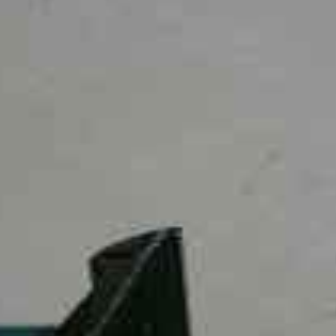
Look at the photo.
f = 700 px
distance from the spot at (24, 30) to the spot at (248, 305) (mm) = 231
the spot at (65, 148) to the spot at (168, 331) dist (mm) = 168
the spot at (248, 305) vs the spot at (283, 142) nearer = spot at (248, 305)
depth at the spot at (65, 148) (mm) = 260
